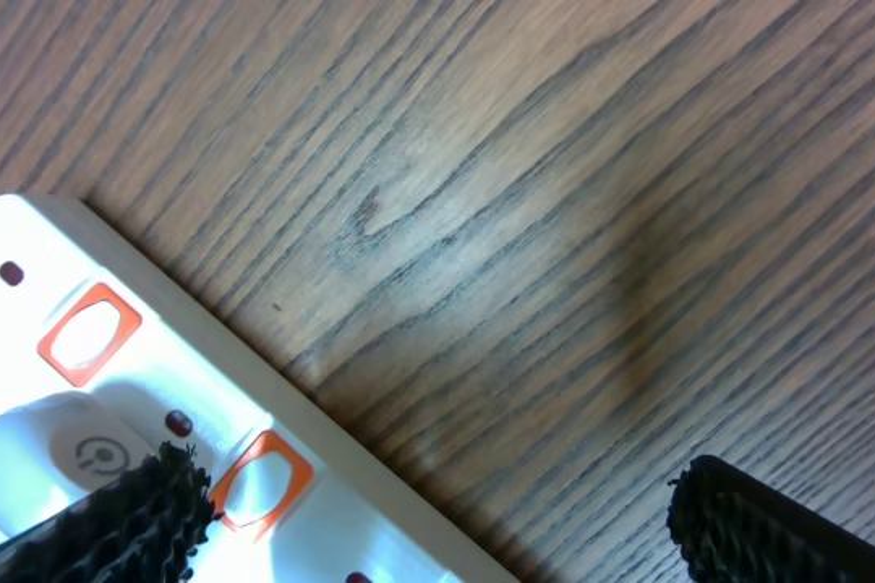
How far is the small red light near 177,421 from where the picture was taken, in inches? 4.7 in
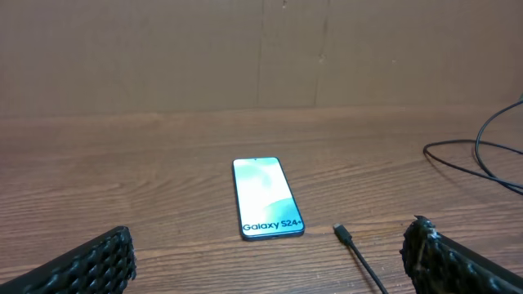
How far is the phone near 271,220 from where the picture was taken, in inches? 12.5 in
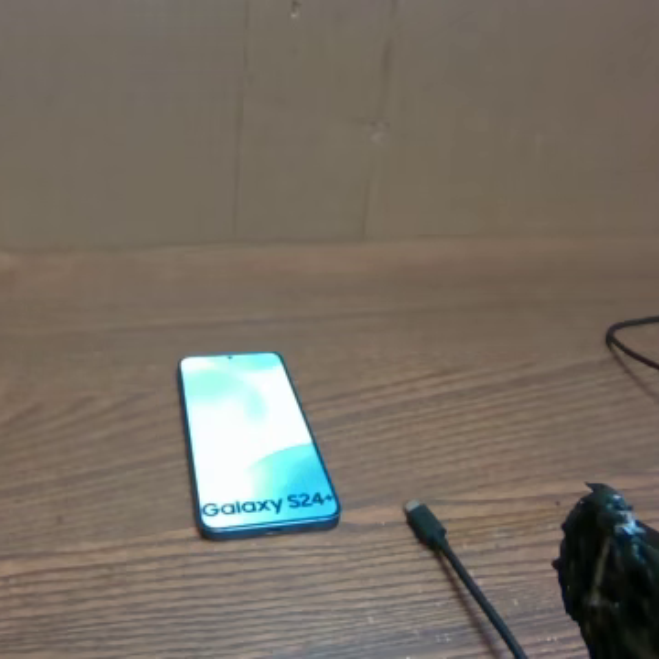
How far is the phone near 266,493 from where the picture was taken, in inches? 12.5 in
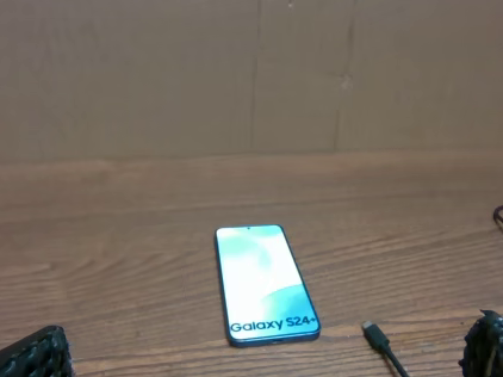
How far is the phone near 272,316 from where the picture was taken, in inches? 12.5 in
